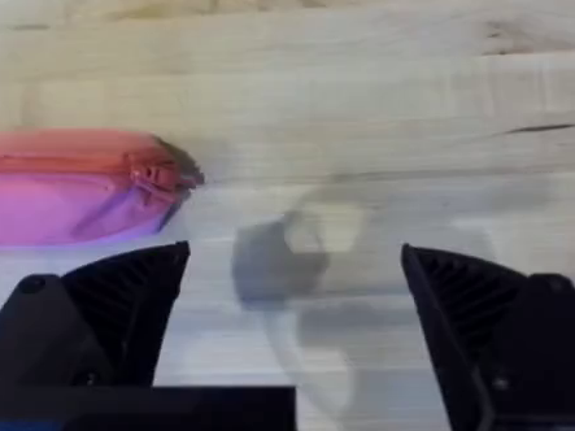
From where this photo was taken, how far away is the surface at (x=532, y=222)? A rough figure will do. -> Maybe 36 centimetres.
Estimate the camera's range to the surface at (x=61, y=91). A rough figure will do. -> Close to 38 centimetres.
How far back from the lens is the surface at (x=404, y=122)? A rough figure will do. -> Roughly 36 centimetres from the viewpoint.
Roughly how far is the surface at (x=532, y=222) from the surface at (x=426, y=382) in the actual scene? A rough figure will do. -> It comes to 15 centimetres.
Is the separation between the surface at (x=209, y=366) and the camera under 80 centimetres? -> yes
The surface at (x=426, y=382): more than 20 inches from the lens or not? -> no
